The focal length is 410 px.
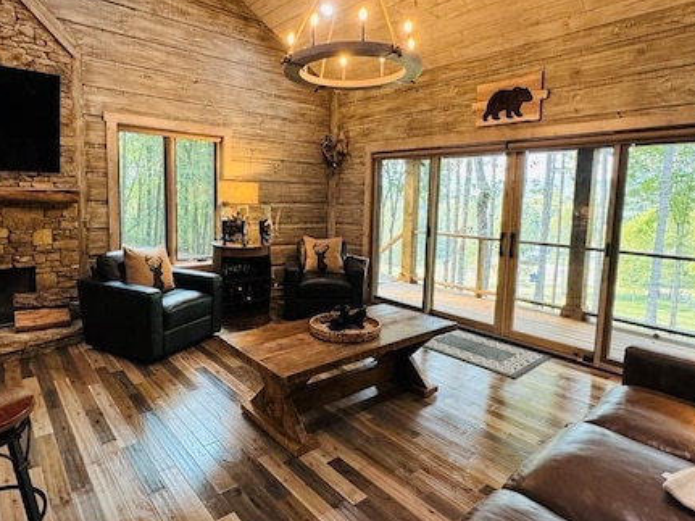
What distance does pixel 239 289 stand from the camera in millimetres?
4436

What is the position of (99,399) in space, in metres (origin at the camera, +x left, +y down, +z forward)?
(1.70, 0.94, 2.73)

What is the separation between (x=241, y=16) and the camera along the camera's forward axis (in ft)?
15.1

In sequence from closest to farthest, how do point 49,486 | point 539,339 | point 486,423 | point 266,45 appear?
point 49,486 → point 486,423 → point 539,339 → point 266,45

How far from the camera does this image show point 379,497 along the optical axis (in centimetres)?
203

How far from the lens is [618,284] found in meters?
3.69

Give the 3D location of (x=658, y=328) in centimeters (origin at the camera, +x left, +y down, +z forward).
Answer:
(-288, 61, 409)

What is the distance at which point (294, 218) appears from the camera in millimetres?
5490

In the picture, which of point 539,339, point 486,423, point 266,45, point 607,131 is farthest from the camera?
point 266,45

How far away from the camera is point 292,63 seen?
7.05 ft

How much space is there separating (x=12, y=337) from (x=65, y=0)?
10.0ft

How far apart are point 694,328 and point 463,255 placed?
2142 mm

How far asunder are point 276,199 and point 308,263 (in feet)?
3.44

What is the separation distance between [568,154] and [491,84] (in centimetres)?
98

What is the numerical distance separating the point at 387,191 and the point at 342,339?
10.7ft

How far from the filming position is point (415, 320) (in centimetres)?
306

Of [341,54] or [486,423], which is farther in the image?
[486,423]

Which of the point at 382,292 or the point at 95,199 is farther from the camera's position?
the point at 382,292

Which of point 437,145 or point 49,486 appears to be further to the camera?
point 437,145

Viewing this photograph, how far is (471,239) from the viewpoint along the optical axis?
4928 millimetres

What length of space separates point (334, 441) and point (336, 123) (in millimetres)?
4374

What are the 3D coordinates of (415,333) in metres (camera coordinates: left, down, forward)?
(-0.43, 0.47, 2.77)

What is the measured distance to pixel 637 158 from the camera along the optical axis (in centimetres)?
349
